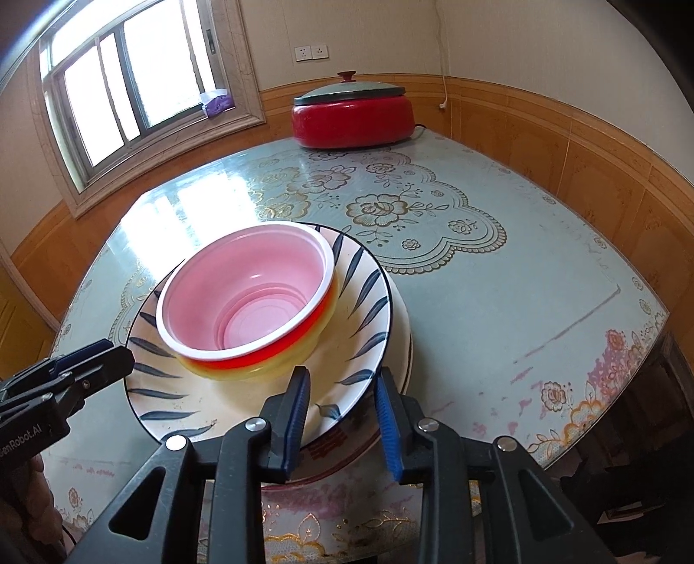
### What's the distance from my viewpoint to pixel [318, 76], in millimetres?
Pixel [318, 76] sits about 1025 millimetres away.

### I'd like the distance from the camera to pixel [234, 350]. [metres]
Around 0.113 metres.

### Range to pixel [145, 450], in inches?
The camera is 6.4 inches from pixel [145, 450].

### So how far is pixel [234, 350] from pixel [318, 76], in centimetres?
Approximately 152.0 centimetres.

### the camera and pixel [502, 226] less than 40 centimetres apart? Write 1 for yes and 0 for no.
1

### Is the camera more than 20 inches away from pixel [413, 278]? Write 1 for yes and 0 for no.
0

